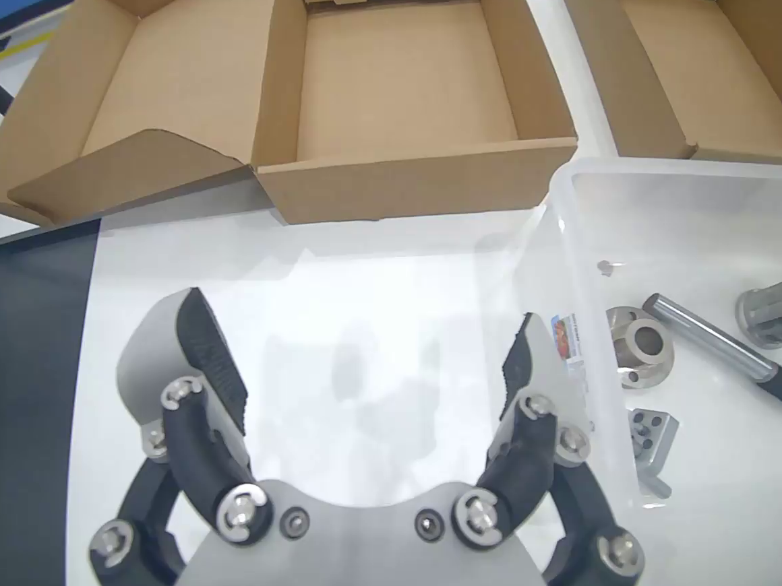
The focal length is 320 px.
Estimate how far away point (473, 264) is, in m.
0.246
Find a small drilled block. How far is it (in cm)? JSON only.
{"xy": [652, 440], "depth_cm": 18.1}
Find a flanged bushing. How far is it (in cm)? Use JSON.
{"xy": [641, 346], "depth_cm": 20.6}
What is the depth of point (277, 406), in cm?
22.9
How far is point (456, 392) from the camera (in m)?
0.218
